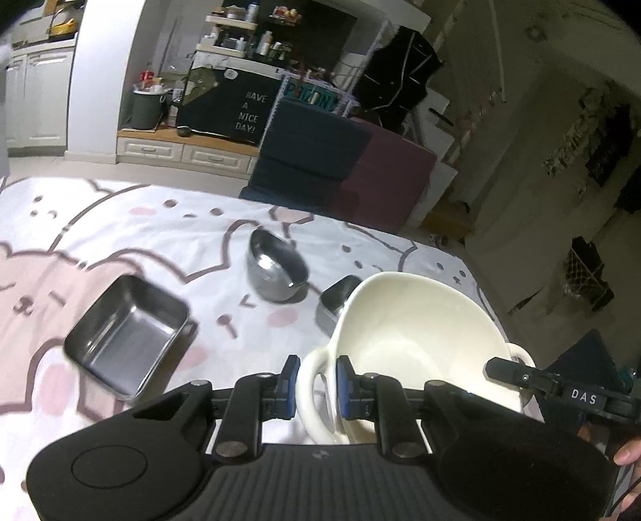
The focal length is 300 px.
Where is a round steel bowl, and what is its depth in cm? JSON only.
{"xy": [276, 268], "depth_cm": 46.9}
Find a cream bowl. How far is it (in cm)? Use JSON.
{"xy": [417, 332], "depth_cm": 22.0}
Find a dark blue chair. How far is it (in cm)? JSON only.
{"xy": [313, 153], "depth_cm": 109.8}
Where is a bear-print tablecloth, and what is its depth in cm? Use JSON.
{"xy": [80, 225], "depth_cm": 36.1}
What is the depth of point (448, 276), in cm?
69.9
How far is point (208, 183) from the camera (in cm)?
185.0
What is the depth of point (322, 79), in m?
1.730
